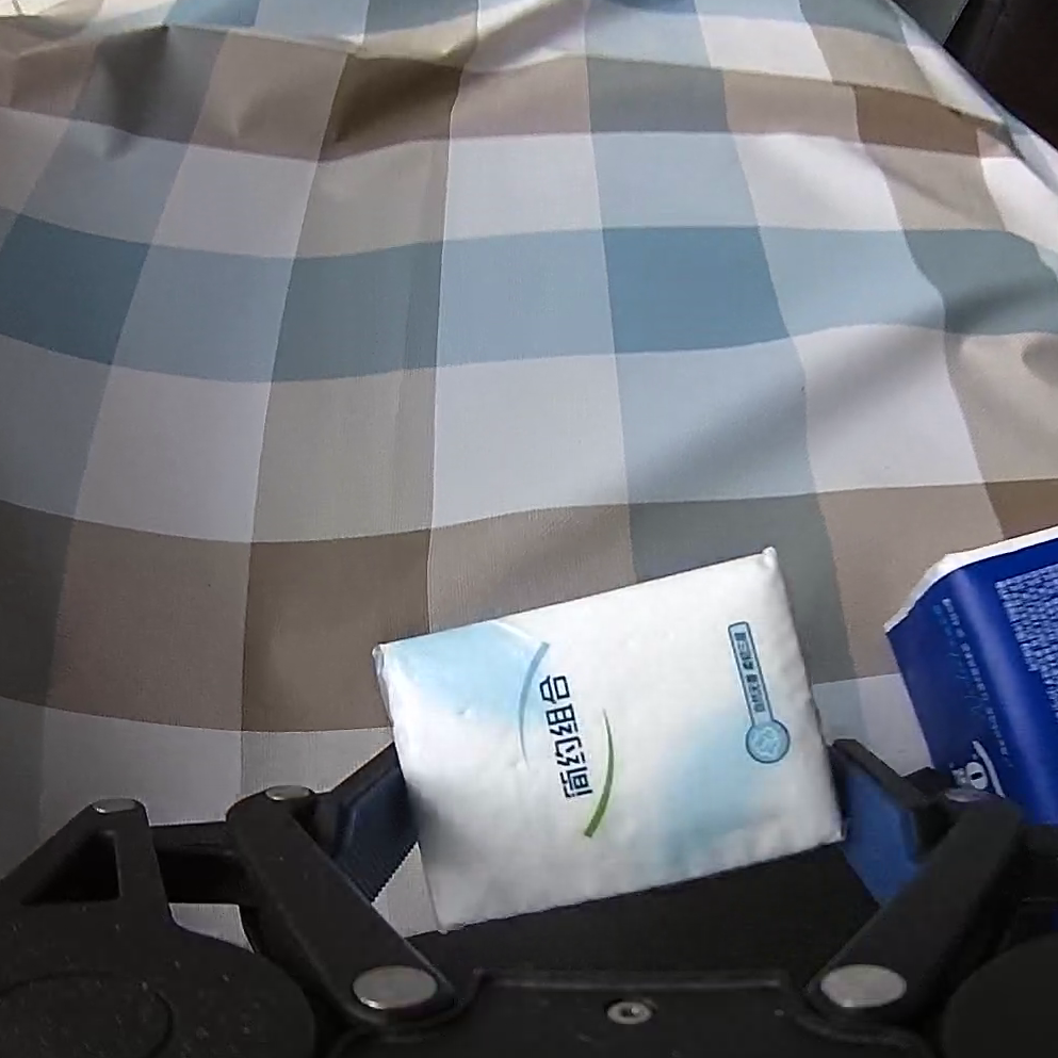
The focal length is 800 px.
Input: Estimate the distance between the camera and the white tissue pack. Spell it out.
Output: Five inches.
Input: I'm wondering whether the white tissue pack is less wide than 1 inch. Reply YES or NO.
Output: NO.
